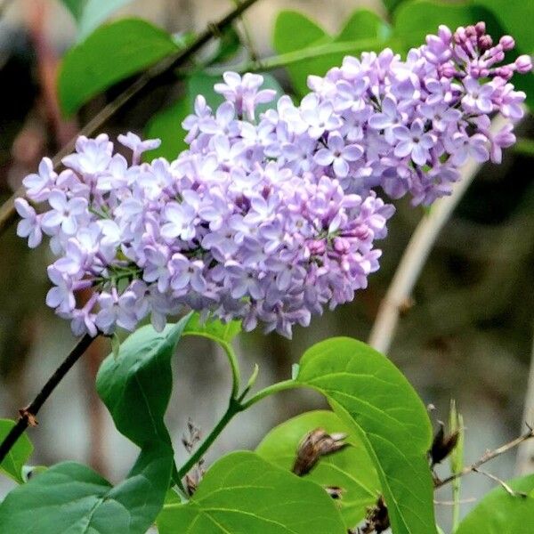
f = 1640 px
- estimated depth of the large green leaf near 141,383: 48cm.
- real length of the dried seed pod near 316,449: 2cm.
